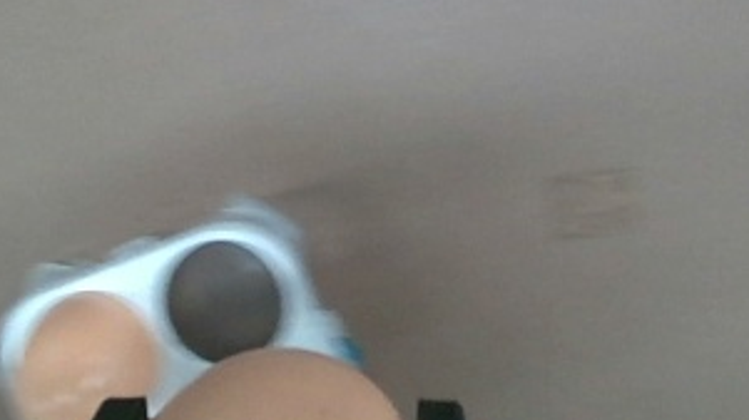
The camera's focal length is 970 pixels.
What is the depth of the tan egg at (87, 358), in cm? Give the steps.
Real size ≈ 4.3 cm
Opposite edges: (18, 406), (143, 320)
Size in the image = √((143 - 18)² + (406 - 320)²) = 152 px
Depth = focal length × real size / size in the image = 970 × 4.3 / 152 = 27.4 cm
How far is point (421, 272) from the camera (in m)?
0.33
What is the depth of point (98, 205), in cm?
33.5
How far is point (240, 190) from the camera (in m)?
0.33
